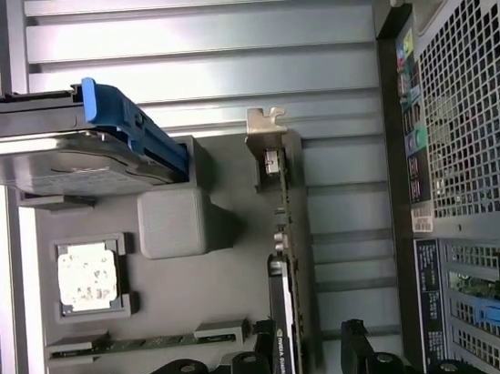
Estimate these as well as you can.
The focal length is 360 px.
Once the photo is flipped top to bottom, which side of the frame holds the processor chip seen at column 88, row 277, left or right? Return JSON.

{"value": "left"}

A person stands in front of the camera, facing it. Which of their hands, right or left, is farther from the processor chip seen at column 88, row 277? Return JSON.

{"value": "left"}

